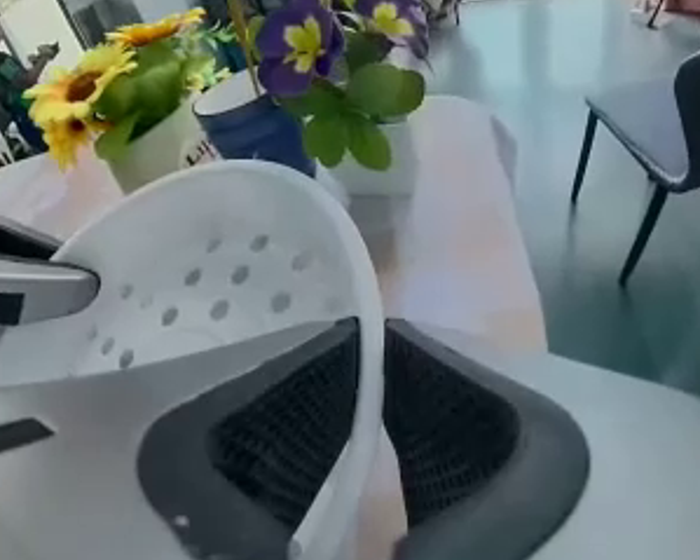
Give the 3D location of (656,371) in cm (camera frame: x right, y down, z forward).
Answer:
(69.6, 27.0, 70.2)

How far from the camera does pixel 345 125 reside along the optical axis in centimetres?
16.1

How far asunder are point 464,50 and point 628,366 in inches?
75.51

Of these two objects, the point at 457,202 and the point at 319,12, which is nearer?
the point at 319,12

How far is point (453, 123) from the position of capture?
10.64 inches

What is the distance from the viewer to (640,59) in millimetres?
1245

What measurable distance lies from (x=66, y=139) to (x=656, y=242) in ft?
4.173

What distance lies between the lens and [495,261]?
195mm

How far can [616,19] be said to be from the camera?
1.501 m

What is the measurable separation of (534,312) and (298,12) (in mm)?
194

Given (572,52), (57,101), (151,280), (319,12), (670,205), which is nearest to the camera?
(319,12)

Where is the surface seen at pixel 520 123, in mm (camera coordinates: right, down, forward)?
(731, -625, 1286)

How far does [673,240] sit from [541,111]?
0.800 m

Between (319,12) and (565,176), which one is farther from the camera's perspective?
(565,176)

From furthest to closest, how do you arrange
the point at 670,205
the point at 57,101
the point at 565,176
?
the point at 565,176 → the point at 670,205 → the point at 57,101

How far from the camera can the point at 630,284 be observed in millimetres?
820

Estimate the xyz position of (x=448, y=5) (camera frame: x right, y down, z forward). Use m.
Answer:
(0.742, -2.000, 2.030)

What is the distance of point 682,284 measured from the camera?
75.7cm

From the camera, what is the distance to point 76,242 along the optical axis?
0.171m

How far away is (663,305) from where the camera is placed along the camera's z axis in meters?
0.759

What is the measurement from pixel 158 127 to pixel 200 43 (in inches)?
3.51

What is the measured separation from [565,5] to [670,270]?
2298 millimetres

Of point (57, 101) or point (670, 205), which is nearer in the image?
point (57, 101)
